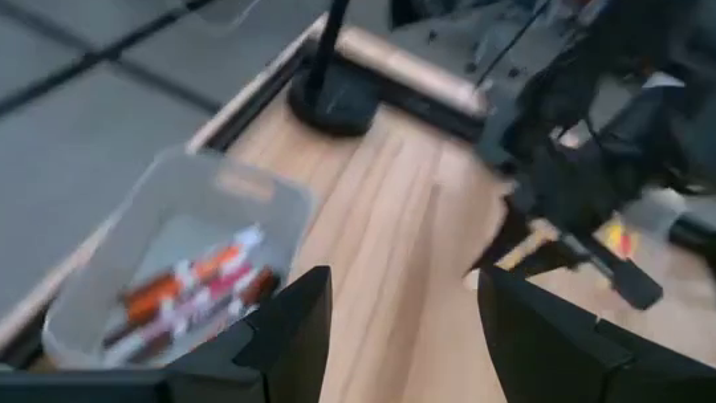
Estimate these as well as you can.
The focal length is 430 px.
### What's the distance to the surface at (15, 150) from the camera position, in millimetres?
1409 millimetres

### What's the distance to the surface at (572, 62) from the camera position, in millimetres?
552 millimetres

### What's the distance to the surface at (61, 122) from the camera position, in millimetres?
1537 millimetres

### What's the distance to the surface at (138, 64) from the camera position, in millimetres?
1851 millimetres

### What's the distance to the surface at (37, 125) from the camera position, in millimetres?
1499 millimetres

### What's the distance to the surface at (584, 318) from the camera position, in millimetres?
74 millimetres

